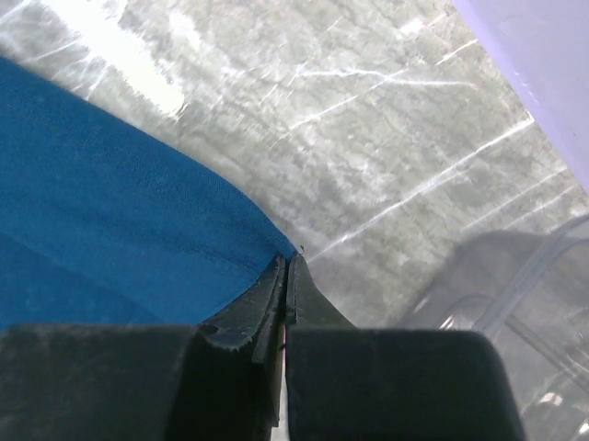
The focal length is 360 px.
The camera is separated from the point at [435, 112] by 9.1 inches.
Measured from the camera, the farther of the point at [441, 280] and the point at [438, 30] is the point at [441, 280].
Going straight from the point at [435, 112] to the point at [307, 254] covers 4.8 inches.
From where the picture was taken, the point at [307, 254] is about 9.1 inches away.
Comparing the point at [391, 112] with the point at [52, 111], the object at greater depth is the point at [391, 112].
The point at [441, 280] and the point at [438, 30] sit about 6.5 inches from each other.
